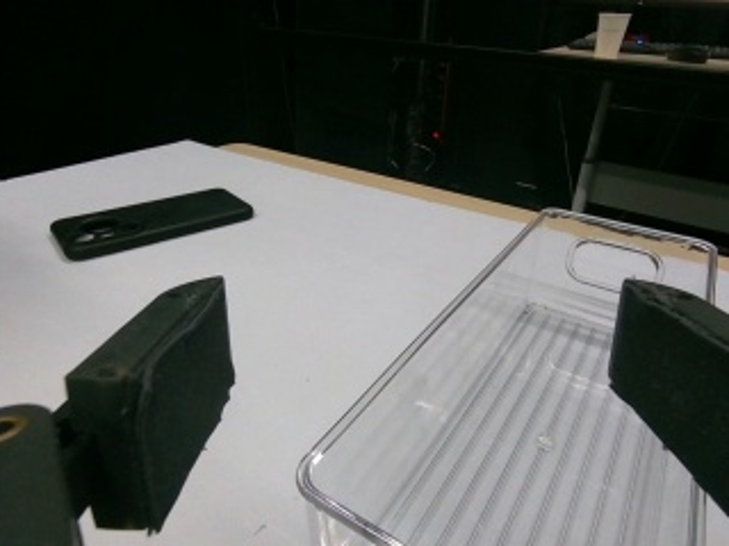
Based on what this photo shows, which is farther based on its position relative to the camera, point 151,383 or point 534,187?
point 534,187

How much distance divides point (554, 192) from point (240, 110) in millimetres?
1192

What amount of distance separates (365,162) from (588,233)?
59.87 inches

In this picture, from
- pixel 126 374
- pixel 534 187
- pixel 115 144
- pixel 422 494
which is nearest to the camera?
pixel 126 374

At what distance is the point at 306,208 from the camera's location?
19.86 inches

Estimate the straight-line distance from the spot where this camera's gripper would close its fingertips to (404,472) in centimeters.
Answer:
13.0

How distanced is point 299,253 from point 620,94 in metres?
1.541

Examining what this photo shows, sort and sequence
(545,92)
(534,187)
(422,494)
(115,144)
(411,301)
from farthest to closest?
(534,187) > (545,92) > (115,144) > (411,301) > (422,494)

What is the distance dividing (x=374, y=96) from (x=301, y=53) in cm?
27.5

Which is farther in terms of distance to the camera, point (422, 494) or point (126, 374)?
point (422, 494)

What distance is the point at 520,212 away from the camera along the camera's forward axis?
567mm

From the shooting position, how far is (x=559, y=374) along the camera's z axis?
28.4 centimetres

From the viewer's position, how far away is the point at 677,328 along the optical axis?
79 mm

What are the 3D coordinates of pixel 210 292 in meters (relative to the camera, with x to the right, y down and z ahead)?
(-0.028, 0.004, 0.091)

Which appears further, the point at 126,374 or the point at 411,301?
the point at 411,301

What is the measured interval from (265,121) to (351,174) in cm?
110.1

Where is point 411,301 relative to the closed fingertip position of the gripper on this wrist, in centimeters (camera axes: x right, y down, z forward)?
(2.2, 1.4, 24.4)

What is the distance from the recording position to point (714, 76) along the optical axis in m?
0.896

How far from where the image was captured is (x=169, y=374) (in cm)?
7.2

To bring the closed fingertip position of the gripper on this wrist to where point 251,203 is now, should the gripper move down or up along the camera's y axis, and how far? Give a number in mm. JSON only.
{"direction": "up", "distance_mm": 78}

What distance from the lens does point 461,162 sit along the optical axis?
6.919 feet

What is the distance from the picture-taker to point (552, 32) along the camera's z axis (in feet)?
5.196

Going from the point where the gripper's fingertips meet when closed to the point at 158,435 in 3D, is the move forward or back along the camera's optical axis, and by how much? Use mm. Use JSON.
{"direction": "back", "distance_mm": 43}

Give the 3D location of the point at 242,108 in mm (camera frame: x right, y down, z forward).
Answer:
(-380, -517, 1555)

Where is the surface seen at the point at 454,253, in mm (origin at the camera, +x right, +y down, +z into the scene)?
(77, -17, 423)

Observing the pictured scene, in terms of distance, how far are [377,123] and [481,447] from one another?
1595 mm

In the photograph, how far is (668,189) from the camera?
4.927 ft
